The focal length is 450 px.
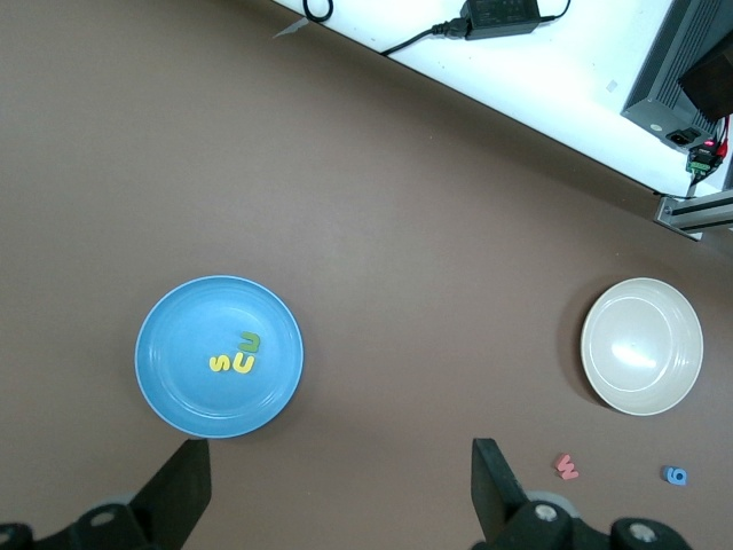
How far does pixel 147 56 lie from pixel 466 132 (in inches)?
17.24

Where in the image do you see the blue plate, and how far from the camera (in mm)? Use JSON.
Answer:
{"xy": [189, 394], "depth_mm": 550}

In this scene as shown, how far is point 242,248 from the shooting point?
57.7 cm

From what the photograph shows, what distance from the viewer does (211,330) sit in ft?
1.83

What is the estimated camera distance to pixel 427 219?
2.031ft

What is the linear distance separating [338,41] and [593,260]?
0.48 metres

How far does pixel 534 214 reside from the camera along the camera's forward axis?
64.5 cm

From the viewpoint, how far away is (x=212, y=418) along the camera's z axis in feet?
1.80

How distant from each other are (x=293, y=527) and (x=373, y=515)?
106mm

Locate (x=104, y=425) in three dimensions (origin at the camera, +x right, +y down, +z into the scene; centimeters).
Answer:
(-32.6, 17.9, 54.1)

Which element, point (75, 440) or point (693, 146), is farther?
point (693, 146)

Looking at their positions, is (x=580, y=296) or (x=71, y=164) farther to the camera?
(x=580, y=296)

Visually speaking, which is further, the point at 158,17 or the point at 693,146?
the point at 693,146

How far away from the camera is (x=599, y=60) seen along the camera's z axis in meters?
0.67

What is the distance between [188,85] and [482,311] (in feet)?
1.63

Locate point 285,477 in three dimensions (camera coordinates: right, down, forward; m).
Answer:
(-0.110, 0.256, 0.573)

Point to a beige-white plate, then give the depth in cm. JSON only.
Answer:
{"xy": [624, 384], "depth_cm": 64.9}

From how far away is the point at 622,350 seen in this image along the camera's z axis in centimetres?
65.1

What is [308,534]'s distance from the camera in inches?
22.61
